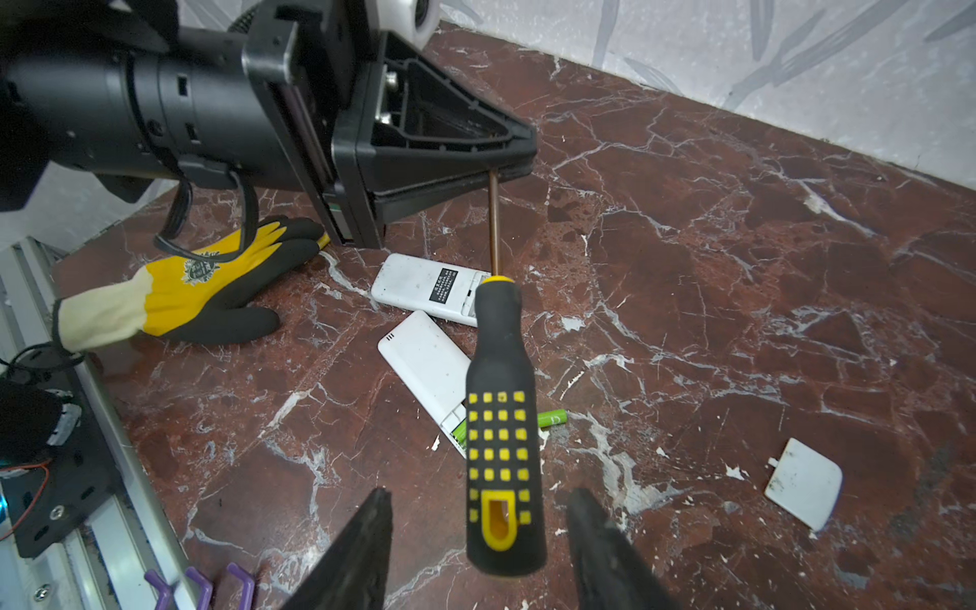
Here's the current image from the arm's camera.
If the camera's view of one object were obstructed by the other after lining them up, which would be doing the obstructing, the open remote @ 422,364 or the screwdriver @ 502,412? Answer: The screwdriver
If you moved straight from the lens to each object at the same pace, which trip, to the open remote @ 422,364 or the screwdriver @ 502,412, would be quicker? Answer: The screwdriver
